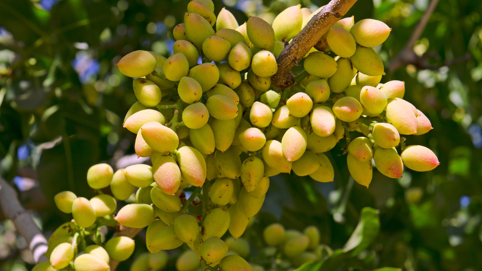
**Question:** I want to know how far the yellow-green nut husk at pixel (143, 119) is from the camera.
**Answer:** about 27.7 centimetres

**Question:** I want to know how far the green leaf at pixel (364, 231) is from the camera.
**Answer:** about 38.6 centimetres

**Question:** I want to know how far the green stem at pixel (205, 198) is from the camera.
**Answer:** about 30.6 centimetres

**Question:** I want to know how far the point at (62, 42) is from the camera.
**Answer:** about 50.0 centimetres

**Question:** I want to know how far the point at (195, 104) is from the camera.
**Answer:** about 28.1 centimetres

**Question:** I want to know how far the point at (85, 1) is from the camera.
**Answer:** about 48.8 centimetres

